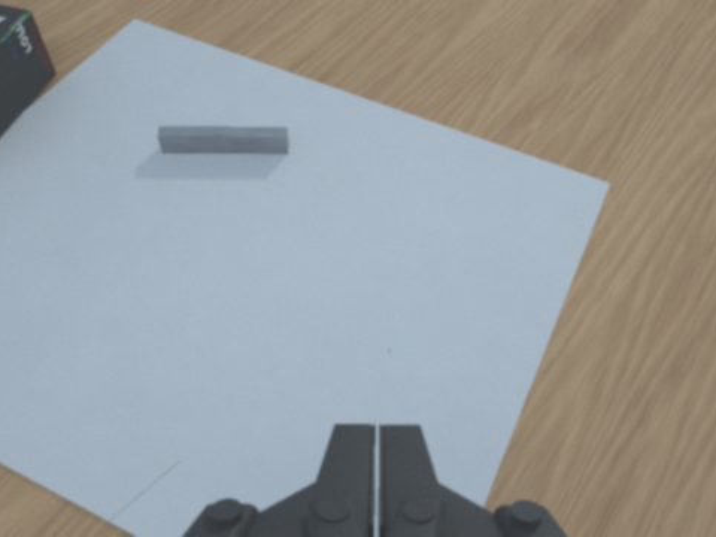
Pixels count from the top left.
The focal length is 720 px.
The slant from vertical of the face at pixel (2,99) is 0°.
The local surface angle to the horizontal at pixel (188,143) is 88°.
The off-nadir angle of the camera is 37°.
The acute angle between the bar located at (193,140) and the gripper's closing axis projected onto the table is 2°.
